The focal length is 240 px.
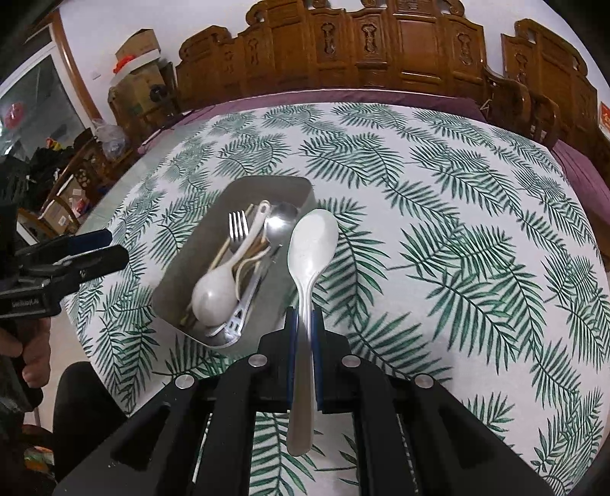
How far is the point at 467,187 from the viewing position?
282 millimetres

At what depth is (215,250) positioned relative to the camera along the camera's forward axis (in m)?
0.29

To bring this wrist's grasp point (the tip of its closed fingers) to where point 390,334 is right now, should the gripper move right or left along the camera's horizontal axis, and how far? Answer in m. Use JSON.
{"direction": "right", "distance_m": 0.079}

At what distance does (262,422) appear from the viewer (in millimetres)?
171

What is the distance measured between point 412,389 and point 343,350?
0.03m

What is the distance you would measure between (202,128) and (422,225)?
773 mm

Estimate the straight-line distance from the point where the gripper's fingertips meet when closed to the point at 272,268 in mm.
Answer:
81

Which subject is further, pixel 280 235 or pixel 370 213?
pixel 370 213

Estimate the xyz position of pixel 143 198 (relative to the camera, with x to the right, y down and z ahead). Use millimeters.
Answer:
(-402, -146, 476)

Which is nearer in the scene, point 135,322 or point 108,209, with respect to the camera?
point 135,322

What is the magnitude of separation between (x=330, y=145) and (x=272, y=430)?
44.3 cm

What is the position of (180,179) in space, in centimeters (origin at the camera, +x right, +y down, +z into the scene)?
(-28.8, -18.1, 47.2)

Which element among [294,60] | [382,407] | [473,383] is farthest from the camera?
[294,60]

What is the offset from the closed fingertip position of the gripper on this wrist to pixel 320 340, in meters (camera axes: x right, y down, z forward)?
(0.006, -0.002, -0.036)

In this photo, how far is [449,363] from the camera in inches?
6.57

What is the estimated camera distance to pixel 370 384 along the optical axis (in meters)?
0.07

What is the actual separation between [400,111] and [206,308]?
595 millimetres

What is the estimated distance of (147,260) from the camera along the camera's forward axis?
331 millimetres

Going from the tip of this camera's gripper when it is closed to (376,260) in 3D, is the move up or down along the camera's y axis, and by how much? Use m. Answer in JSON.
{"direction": "up", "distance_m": 0.033}

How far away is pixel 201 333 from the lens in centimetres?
23.6

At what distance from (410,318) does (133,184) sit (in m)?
0.78

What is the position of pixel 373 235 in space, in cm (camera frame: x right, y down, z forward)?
(8.1, -2.6, 26.7)

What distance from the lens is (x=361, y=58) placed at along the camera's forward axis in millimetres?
851

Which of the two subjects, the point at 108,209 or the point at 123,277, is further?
the point at 108,209

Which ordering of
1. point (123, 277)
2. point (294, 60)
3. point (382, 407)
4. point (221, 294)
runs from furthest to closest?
point (294, 60), point (123, 277), point (221, 294), point (382, 407)

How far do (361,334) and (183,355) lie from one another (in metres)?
0.19

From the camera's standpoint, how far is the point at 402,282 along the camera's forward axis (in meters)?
0.23
